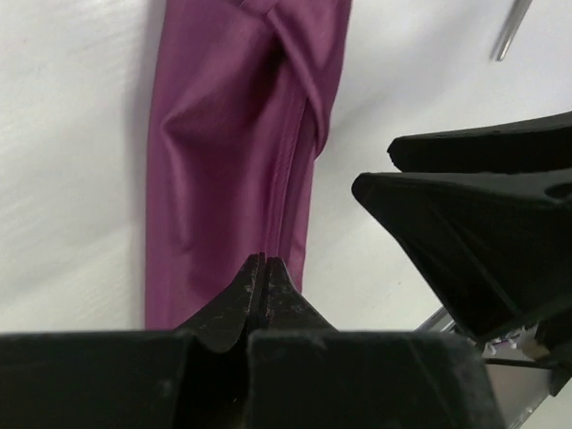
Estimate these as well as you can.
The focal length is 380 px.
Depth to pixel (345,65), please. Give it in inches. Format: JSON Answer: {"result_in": 7.7}
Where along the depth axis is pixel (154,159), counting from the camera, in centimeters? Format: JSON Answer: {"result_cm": 15.4}
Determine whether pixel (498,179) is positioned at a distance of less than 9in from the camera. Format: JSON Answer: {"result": true}
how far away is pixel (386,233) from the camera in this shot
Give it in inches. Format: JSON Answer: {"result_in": 10.7}
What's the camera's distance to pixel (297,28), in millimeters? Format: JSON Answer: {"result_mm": 161}
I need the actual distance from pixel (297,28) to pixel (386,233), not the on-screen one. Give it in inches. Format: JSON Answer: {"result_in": 6.3}
